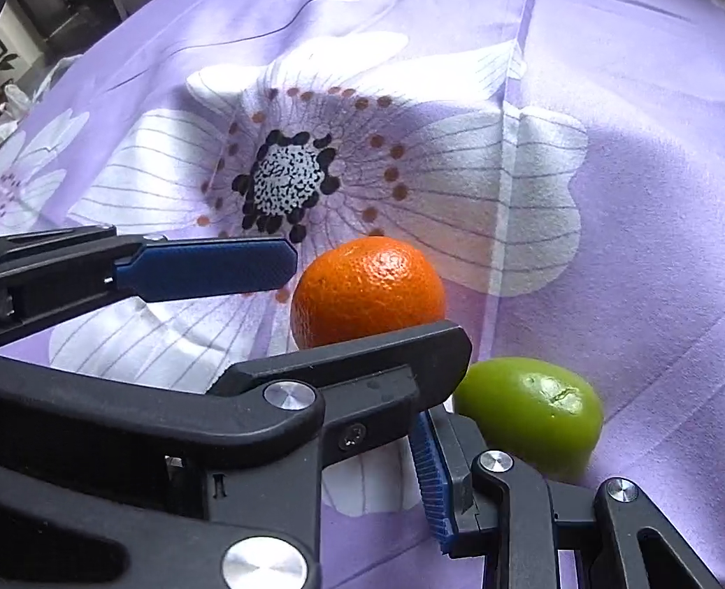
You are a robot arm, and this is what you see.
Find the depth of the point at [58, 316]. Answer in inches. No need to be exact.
Approximately 4 inches.
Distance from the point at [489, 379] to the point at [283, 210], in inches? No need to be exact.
Roughly 4 inches in a straight line.
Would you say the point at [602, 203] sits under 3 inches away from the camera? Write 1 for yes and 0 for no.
0
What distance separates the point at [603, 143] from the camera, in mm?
It's roughly 131 millimeters from the lens.
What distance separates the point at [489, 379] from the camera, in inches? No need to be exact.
4 inches, roughly.
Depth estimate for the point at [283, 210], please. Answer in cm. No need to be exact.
The point at [283, 210] sits about 17 centimeters away.
